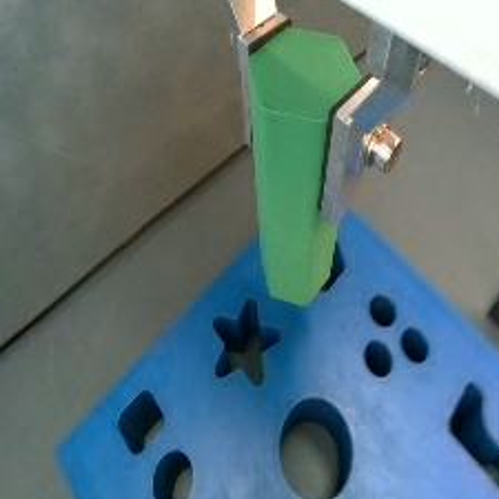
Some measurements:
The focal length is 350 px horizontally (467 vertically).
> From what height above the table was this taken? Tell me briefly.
It's 266 millimeters up.
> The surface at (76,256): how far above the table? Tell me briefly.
Its height is 19 millimeters.
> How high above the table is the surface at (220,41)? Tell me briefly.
Its height is 69 millimeters.
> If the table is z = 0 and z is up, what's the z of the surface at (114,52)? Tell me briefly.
Its height is 92 millimeters.
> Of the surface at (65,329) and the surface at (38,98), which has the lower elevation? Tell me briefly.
The surface at (65,329) is lower.
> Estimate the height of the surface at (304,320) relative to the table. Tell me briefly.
It's 49 millimeters up.
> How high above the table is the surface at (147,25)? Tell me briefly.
It's 95 millimeters up.
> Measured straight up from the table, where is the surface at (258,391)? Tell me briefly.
It's 49 millimeters up.
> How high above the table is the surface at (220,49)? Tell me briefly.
It's 65 millimeters up.
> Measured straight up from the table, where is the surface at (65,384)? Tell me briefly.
Its height is 0 millimeters.
